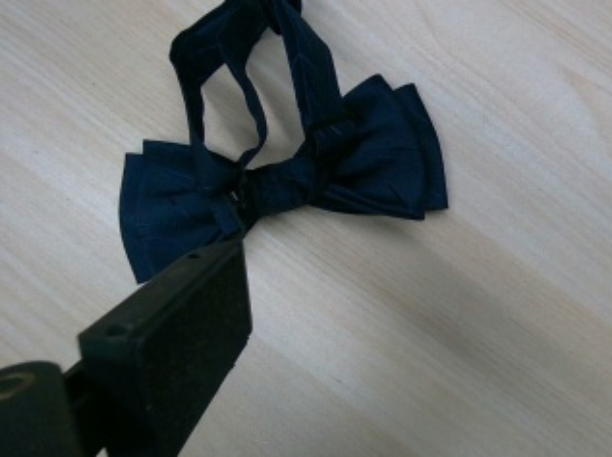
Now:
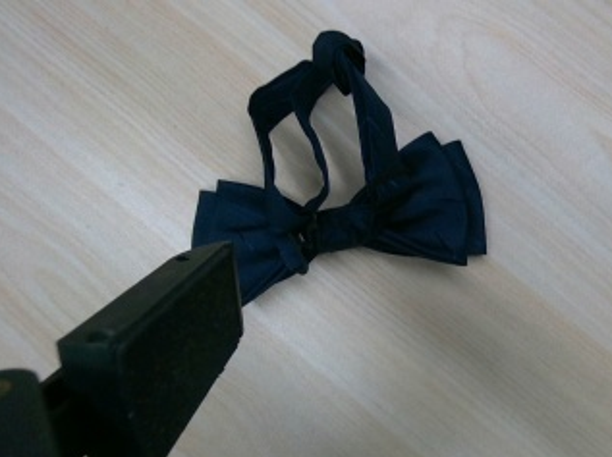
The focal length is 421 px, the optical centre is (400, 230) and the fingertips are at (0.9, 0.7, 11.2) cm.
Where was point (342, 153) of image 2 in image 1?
[284, 105]
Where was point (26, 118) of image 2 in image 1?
out of view
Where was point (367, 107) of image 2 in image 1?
[298, 43]
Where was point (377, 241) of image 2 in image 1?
[324, 199]
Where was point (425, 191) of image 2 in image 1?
[375, 140]
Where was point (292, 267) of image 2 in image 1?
[229, 231]
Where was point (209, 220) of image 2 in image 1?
[137, 186]
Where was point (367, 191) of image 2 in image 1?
[307, 141]
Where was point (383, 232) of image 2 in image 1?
[328, 186]
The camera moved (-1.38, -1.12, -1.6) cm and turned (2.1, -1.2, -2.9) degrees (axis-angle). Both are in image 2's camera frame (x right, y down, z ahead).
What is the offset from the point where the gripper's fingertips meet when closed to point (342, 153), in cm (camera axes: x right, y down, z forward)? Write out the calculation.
Same point in image 1: (284, 105)
Lens distortion: small
Corrected for the turn = (284, 105) rotated by (-2.1, 1.2, 2.9) degrees = (301, 117)
Parallax in x = 301 - 342 = -41 px
Pixels from centre = 301 - 400 = -99 px
Depth = (focal length * move right - pixels from centre * move ahead) / parallax = (421 * (-1.38) - (-99) * (-1.6)) / (-41) = (-580.98 - 158.4) / (-41) = -739.38 / (-41) = 18.0 cm
Right of the camera = (x - centre x) * depth / focal length = (342 - 400) * 18.0 / 421 = -2.5 cm
Down from the camera = (y - centre y) * depth / focal length = (153 - 230) * 18.0 / 421 = -3.3 cm
Offset = (right, down, depth) - fingertips = (-2.5, -3.3, 18.0) - (0.9, 0.7, 11.2) = (-3.4, -4.0, 6.8) cm
Between the fingers? no
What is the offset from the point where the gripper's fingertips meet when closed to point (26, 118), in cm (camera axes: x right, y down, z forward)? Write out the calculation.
Same point in image 1: out of view, so can't triangulate
Depth ≈ 18.1 cm
Right of the camera ≈ -16.3 cm
Down from the camera ≈ -4.9 cm
Offset = (right, down, depth) - fingertips = (-16.3, -4.9, 18.1) - (0.9, 0.7, 11.2) = (-17.2, -5.6, 6.9) cm
Between the fingers? no
